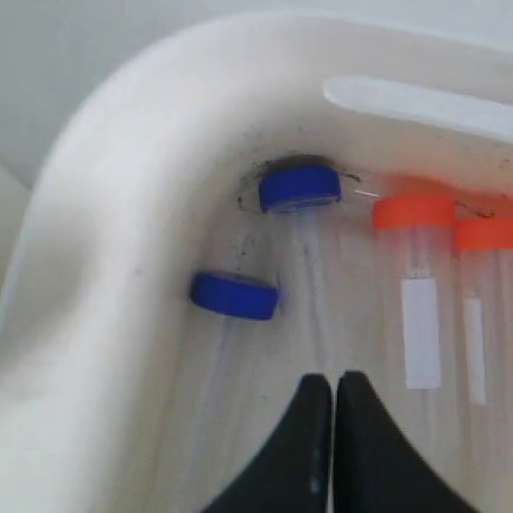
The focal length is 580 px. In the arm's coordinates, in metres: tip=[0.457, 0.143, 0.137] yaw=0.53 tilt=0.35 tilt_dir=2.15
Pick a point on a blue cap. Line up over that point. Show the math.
Blue cap: at (299, 187)
Where the gripper would land: (337, 328)
Error right in the image ≈ -0.016 m
Error up in the image ≈ 0.058 m
Image right, in the arm's axes = (cos(yaw), sin(yaw)) = (cos(0.53), sin(0.53)) = (0.863, 0.506)
Image up, in the arm's axes = (-sin(yaw), cos(yaw)) = (-0.506, 0.863)
Move = error right × image right + error up × image up = -0.016 × (0.863, 0.506) + 0.058 × (-0.506, 0.863) = (-0.043, 0.042) m
Target = tip + move = (0.457, 0.143) + (-0.043, 0.042) = (0.414, 0.185) m
Distance to move = √((-0.043)² + 0.042²) = 0.060 m
Lined up to begin with (within 0.02 m)? 0.060 ≥ 0.02, so no
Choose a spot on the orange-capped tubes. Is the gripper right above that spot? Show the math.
Orange-capped tubes: at (415, 211)
Where the gripper would land: (337, 328)
Error right in the image ≈ 0.031 m
Error up in the image ≈ 0.050 m
Image right, in the arm's axes = (cos(yaw), sin(yaw)) = (cos(0.53), sin(0.53)) = (0.863, 0.506)
Image up, in the arm's axes = (-sin(yaw), cos(yaw)) = (-0.506, 0.863)
Move = error right × image right + error up × image up = 0.031 × (0.863, 0.506) + 0.050 × (-0.506, 0.863) = (0.001, 0.059) m
Target = tip + move = (0.457, 0.143) + (0.001, 0.059) = (0.458, 0.202) m
Distance to move = √(0.001² + 0.059²) = 0.059 m
Lined up (within 0.02 m)? 0.059 ≥ 0.02, so no
